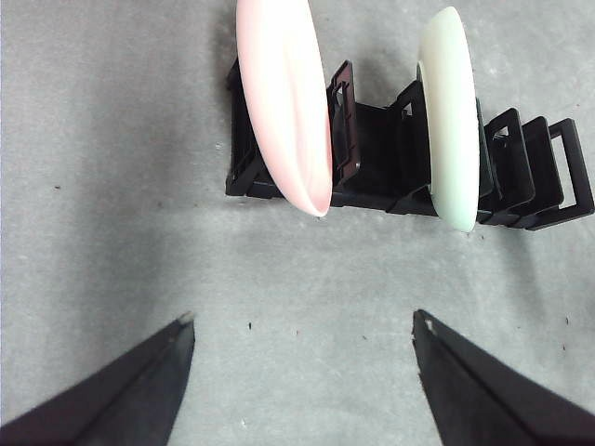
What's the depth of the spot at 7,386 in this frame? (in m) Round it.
approximately 0.27 meters

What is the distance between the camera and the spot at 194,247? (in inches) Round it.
approximately 14 inches

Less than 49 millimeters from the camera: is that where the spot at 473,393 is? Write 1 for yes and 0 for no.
0

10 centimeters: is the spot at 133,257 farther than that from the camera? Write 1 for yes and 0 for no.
1

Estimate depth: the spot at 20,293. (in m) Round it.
approximately 0.29 meters

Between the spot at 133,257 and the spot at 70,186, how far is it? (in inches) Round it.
approximately 3 inches

